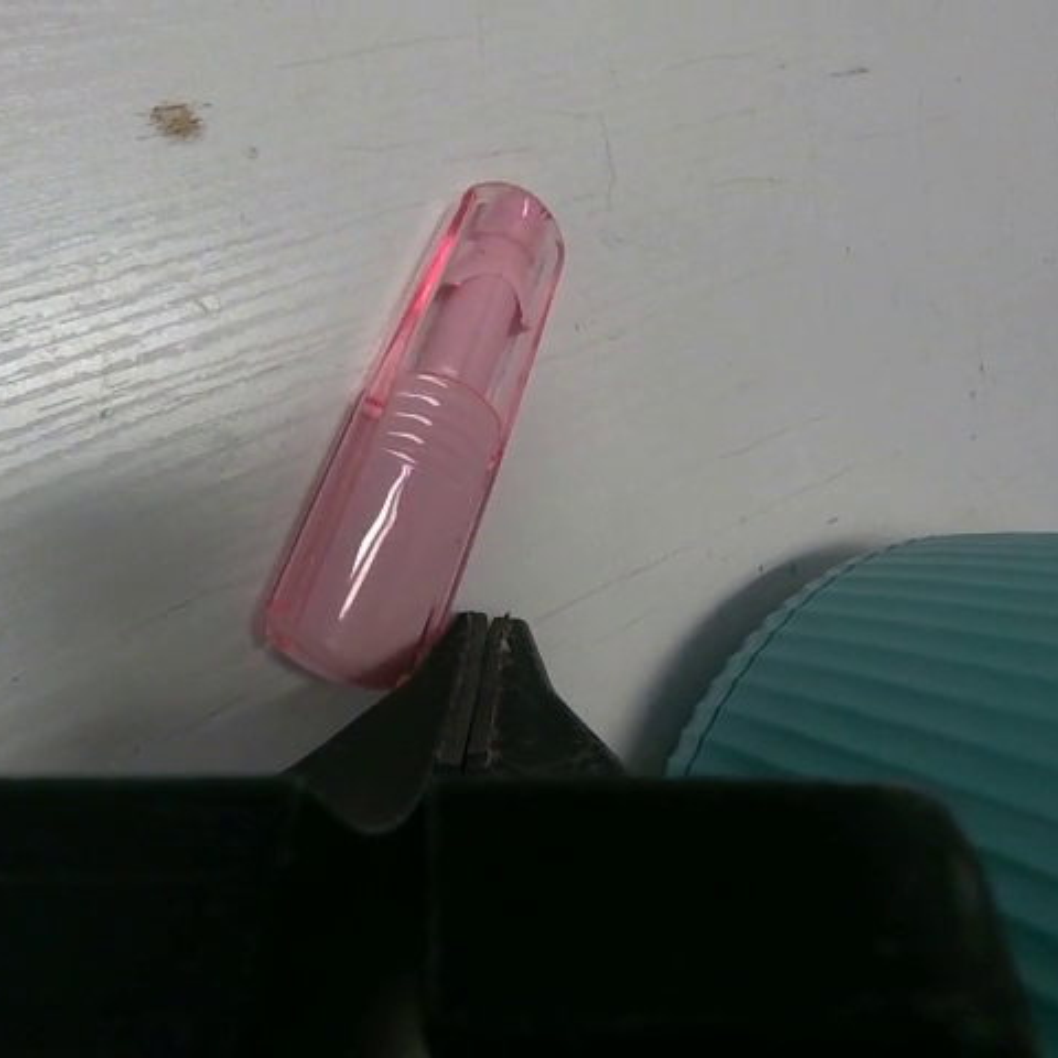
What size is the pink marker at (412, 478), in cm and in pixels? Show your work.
Physical span ≈ 8.8 cm
Opposite edges: (329, 676), (532, 197)
Span in the image = √((532 - 329)² + (676 - 197)²) = 520 px
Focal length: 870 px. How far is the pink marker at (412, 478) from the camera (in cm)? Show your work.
Distance from the camera = focal length × physical span / span in the image = 870 × 8.8 / 520 = 14.7 cm
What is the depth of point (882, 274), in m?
0.20
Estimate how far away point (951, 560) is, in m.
0.14
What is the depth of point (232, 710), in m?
0.13
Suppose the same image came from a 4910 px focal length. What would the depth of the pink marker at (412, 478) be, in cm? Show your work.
Distance from the camera = focal length × physical span / span in the image = 4910 × 8.8 / 520 = 83.1 cm
